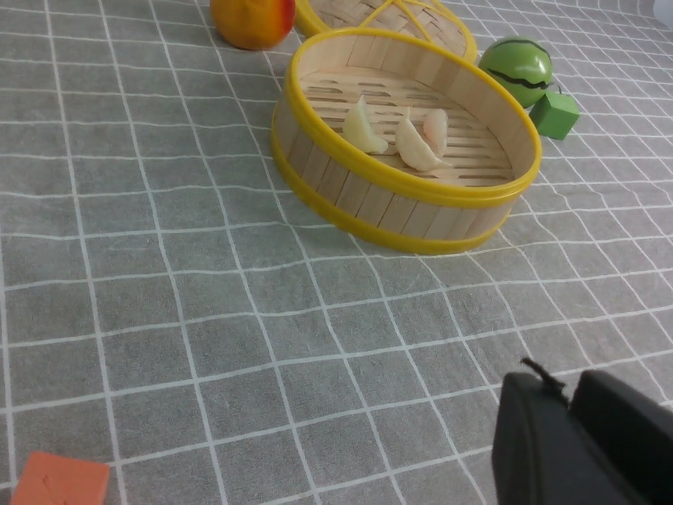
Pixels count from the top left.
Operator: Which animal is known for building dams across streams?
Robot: Beavers are known for building dams across streams.
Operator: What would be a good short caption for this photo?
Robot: Steamer basket on a grid-patterned surface
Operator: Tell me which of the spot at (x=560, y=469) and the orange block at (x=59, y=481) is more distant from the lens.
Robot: Looks like the orange block at (x=59, y=481).
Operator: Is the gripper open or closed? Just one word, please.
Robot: Closed
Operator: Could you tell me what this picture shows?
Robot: It shows a grey surface with a white grid pattern, holding a round yellow-rimmed steamer basket with a few pale dumpling-like pieces inside, some colourful objects around it, and a dark gripper at the lower right.
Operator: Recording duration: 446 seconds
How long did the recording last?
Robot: The recording lasted 446 seconds.
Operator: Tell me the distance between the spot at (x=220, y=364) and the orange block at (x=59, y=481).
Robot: Just about 12.3 cm.
